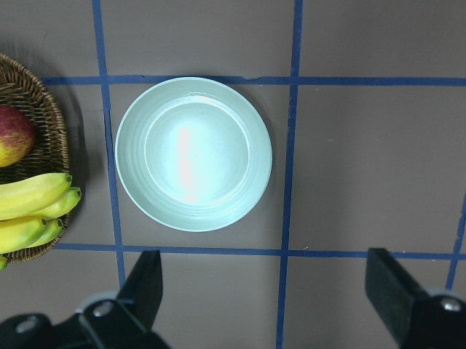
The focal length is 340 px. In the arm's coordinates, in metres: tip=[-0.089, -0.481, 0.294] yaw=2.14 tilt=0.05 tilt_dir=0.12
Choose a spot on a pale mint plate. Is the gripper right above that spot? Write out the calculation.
Pale mint plate: pixel (193, 149)
Going straight down, the gripper lands at: (258, 148)
Error right in the picture ≈ -0.084 m
Error up in the picture ≈ -0.002 m
Picture right, in the arm's axes = (cos(yaw), sin(yaw)) = (cos(2.14), sin(2.14)) = (-0.539, 0.842)
Picture up, in the arm's axes = (-sin(yaw), cos(yaw)) = (-0.842, -0.539)
Move = error right · picture right + error up · picture up = -0.084 · (-0.539, 0.842) + (-0.002) · (-0.842, -0.539) = (0.047, -0.070) m
New position = tip + move = (-0.089, -0.481) + (0.047, -0.070) = (-0.042, -0.551) m
Distance to move = √(0.047² + (-0.070)²) = 0.084 m
Lined up (within 0.02 m)? 0.084 ≥ 0.02, so no
